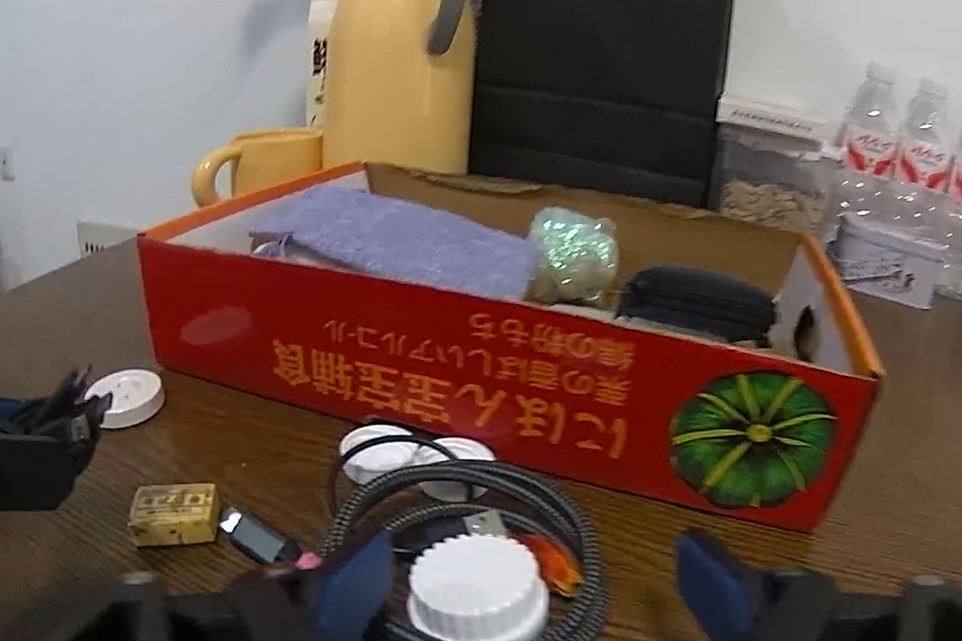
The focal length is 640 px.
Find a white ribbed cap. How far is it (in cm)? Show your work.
Position in the image: (477, 593)
Edges: (407, 613), (542, 579)
Size in the image = sqrt((542 - 407)**2 + (613 - 579)**2) = 139 px
Physical size ~ 4.0 cm
Depth = focal length * physical size / size in the image = 640 * 4.0 / 139 = 18.4 cm
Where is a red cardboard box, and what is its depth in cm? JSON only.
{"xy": [501, 386], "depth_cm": 23.9}
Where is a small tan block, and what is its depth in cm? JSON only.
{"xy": [176, 513], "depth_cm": 19.2}
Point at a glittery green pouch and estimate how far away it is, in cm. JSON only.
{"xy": [574, 253], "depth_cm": 38.6}
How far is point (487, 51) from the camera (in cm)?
60.4
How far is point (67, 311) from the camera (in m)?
0.35
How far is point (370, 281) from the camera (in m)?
0.23
